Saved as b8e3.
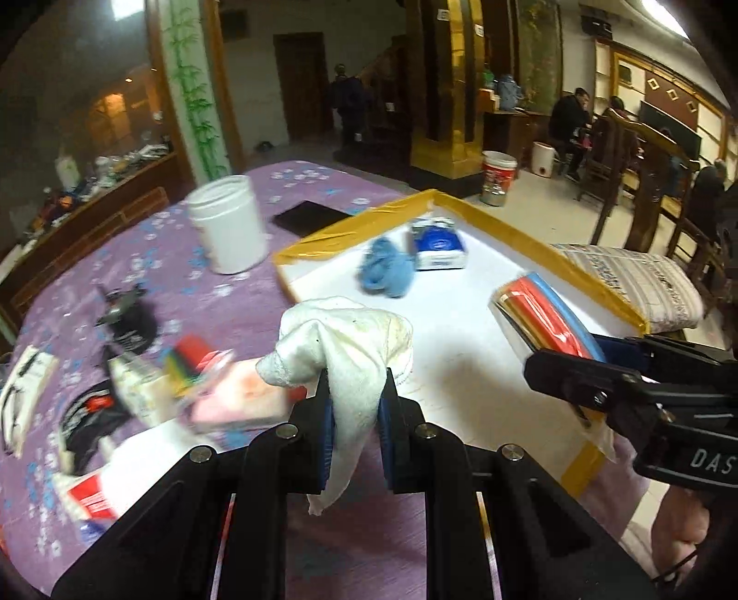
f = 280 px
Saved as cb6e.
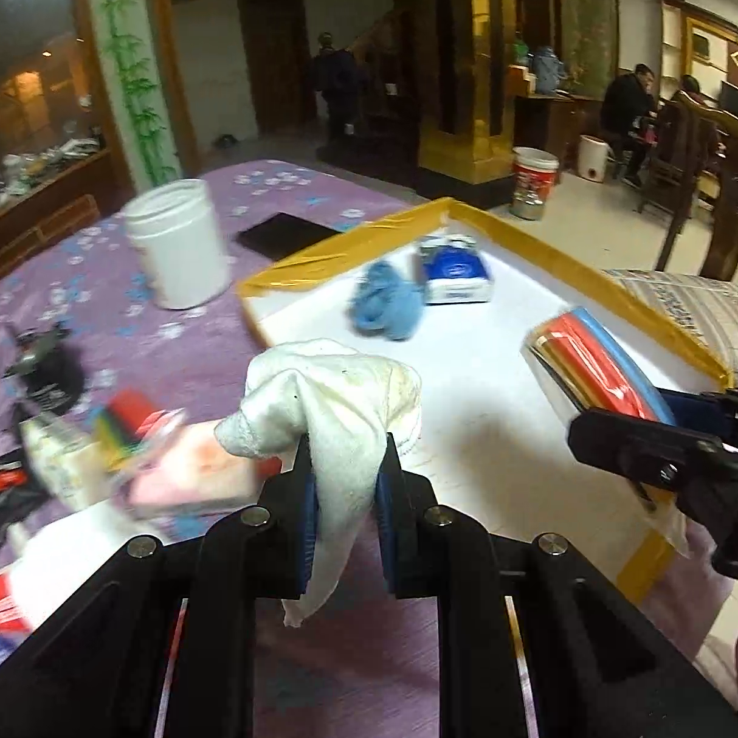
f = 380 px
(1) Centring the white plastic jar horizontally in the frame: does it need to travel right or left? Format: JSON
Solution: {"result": "right"}
